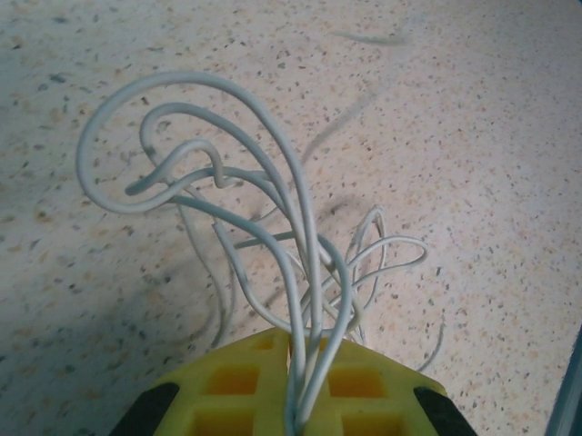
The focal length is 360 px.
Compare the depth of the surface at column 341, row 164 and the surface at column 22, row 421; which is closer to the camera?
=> surface at column 22, row 421
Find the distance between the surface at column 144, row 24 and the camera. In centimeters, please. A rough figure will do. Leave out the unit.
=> 15
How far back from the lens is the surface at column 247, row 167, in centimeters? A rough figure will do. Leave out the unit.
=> 15
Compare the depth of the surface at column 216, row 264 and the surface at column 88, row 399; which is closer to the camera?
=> surface at column 88, row 399
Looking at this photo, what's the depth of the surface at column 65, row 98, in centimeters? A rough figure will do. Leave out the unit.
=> 12
